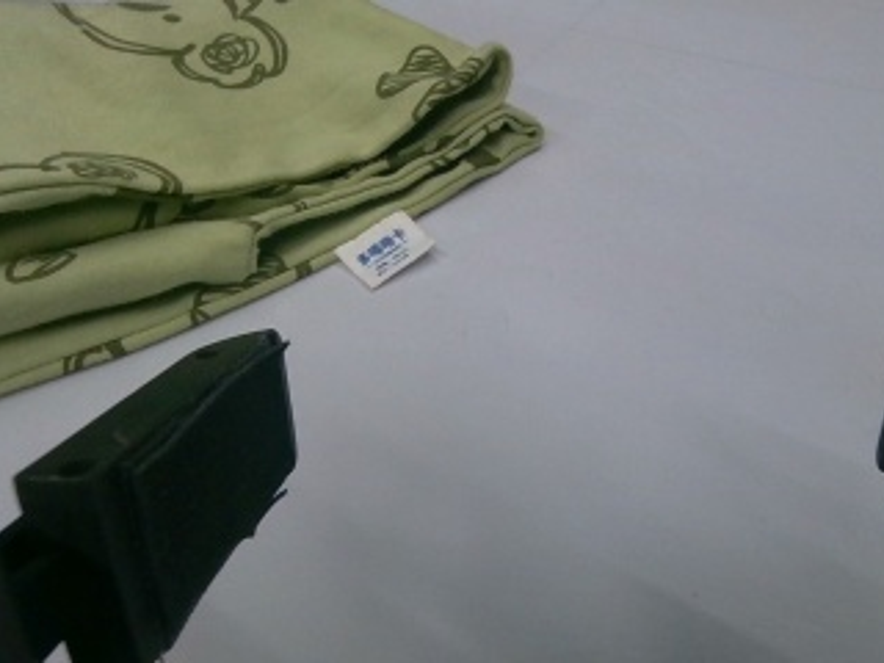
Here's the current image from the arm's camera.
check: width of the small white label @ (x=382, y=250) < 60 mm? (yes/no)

Yes.

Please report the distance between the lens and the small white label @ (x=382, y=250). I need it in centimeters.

18.9 cm.

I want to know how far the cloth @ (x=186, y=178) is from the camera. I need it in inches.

6.9 in.

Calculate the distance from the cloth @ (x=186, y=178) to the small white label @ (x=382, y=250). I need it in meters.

0.059 m.

